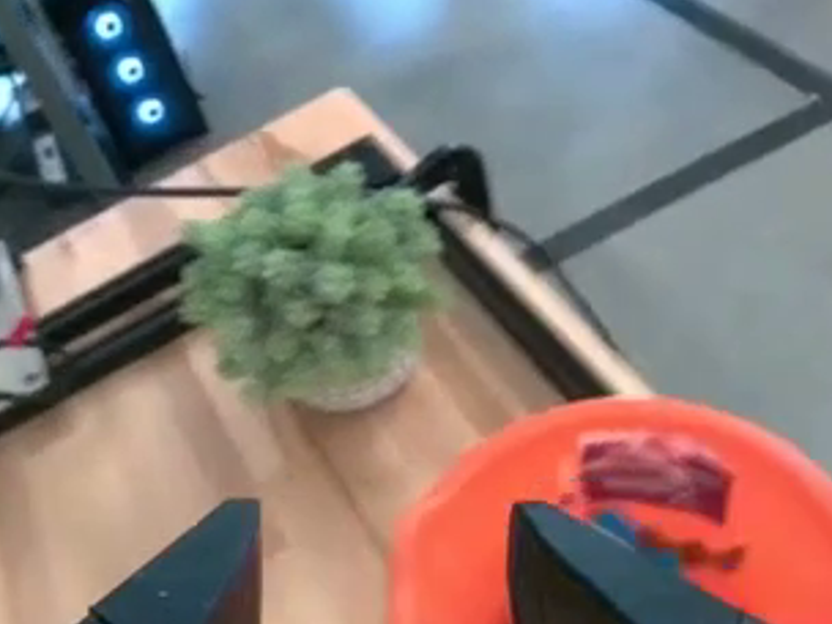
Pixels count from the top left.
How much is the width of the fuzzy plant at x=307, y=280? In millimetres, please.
I'd say 141 mm.
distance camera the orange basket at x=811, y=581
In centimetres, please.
32.7 cm from the camera.
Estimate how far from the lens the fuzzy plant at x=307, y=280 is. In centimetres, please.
It's 47.1 cm away.
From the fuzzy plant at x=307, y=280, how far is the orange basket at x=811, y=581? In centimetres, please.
Just about 27.1 cm.
